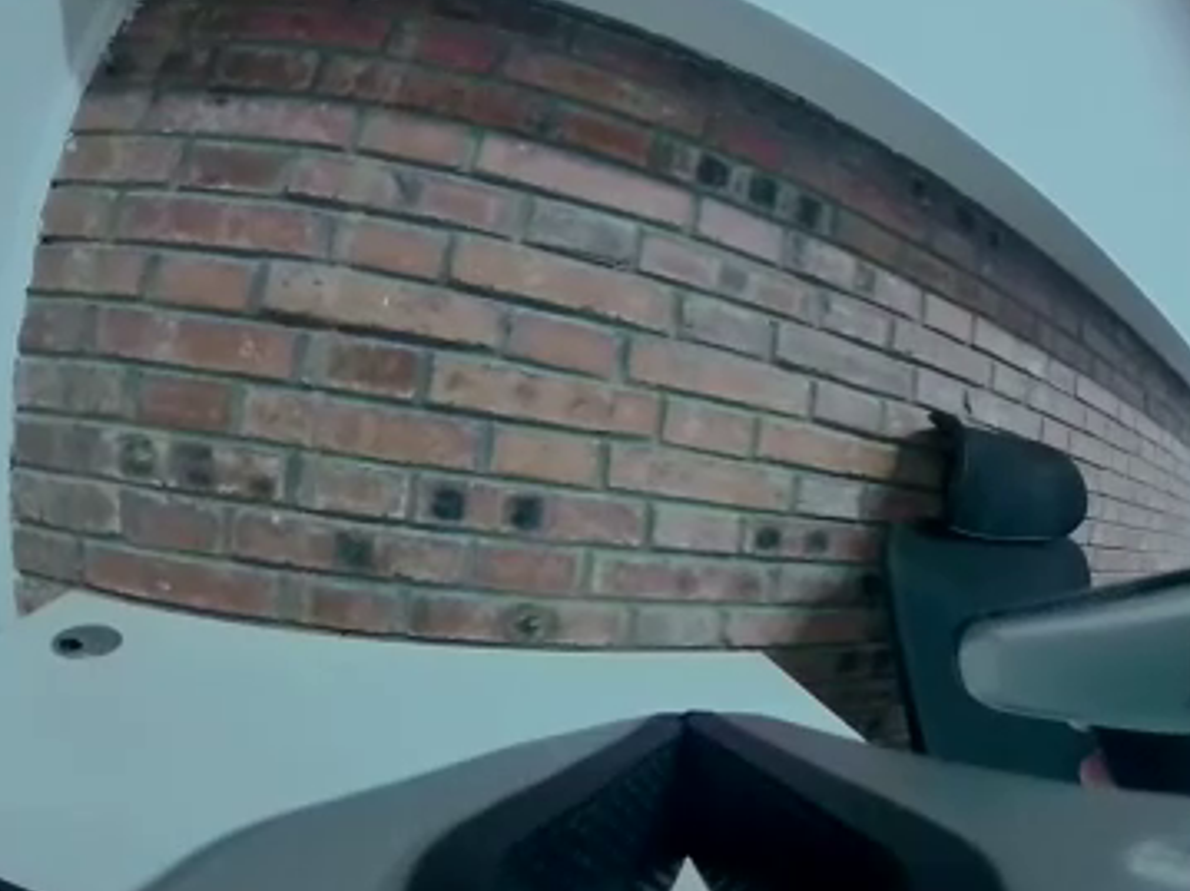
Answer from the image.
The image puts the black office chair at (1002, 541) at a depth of 23.8 inches.
